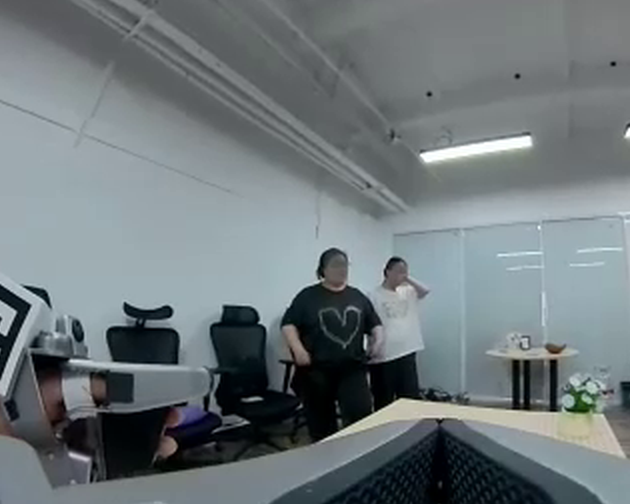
> Distance from camera to pixel (515,33): does it exceed 1 m?
A: No
B: Yes
B
> Tell me: pixel (481,77) or pixel (293,89), which is nearer the camera?
A: pixel (481,77)
B: pixel (293,89)
A
> Which sits further from the lens, pixel (301,143) or pixel (453,253)?
A: pixel (453,253)
B: pixel (301,143)
A
> For pixel (355,379) and pixel (409,181), whose distance to the camera is larger?
A: pixel (409,181)
B: pixel (355,379)
A
> Give an estimate of the distance between pixel (293,89) and pixel (481,77).
A: 2.09 m
B: 3.20 m
C: 4.89 m
A
